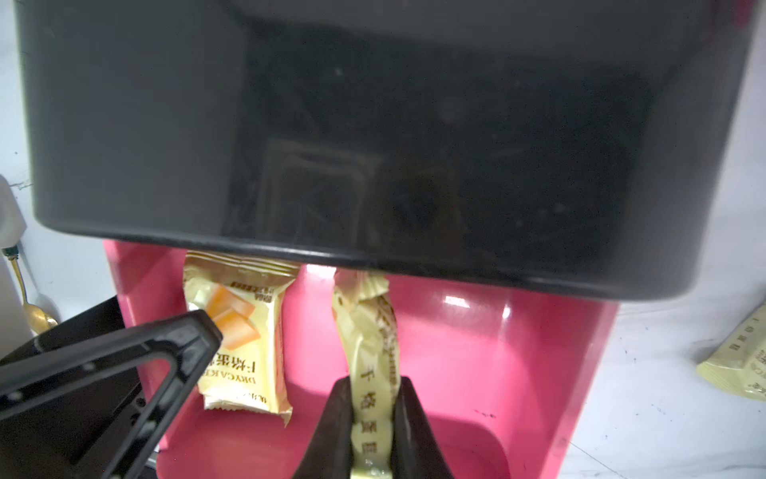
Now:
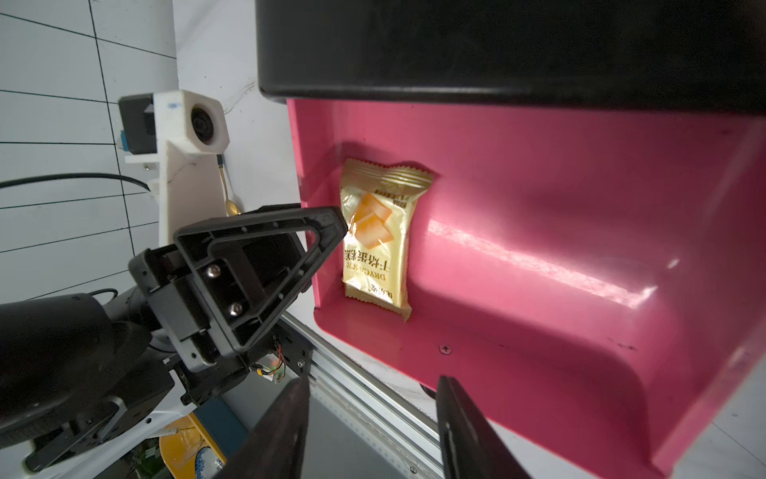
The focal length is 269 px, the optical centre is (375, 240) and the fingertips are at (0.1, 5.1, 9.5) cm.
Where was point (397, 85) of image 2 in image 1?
[230, 243]
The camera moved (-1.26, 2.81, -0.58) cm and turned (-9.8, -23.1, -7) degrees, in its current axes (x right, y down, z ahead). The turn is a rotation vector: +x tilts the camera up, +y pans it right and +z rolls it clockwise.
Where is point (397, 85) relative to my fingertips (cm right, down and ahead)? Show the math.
Same point in image 1: (230, 243)
Lens distortion: small, but non-square pixels can throw off triangulation
Depth ≈ 7.8 cm
Right of the camera ≈ 0.6 cm
Down from the camera ≈ -4.2 cm
From the fingertips = (right, down, depth) - fingertips = (0.6, -4.2, 7.8) - (0.1, 5.1, 9.5) = (0.5, -9.3, -1.7) cm
Would the fingertips close on that exact spot? no
